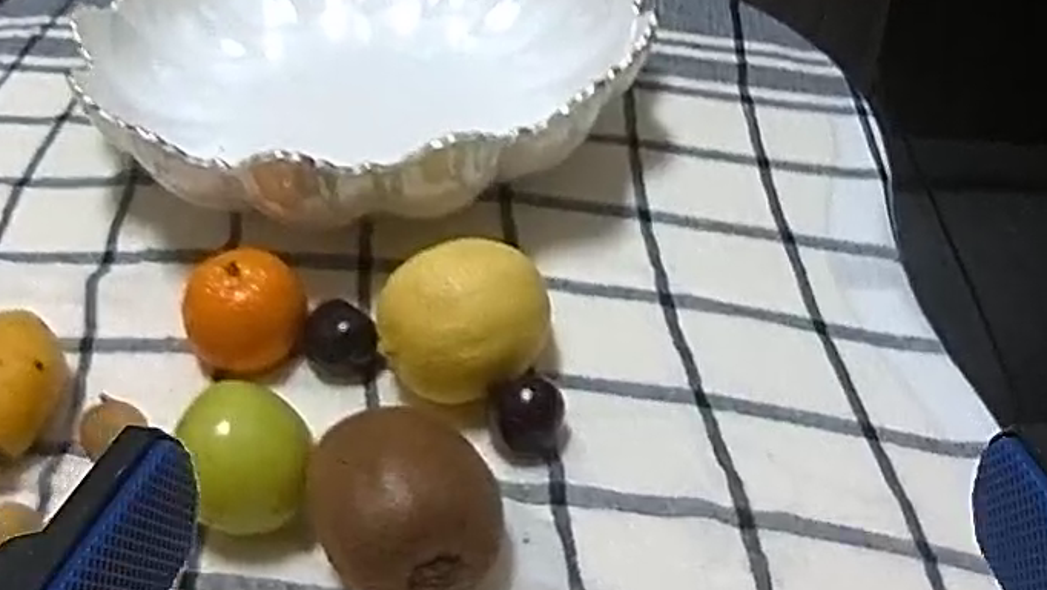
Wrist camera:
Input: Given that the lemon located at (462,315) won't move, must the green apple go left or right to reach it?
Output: right
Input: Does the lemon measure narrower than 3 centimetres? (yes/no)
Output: no
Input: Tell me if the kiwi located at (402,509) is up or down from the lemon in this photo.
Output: down
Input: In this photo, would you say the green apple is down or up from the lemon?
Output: down
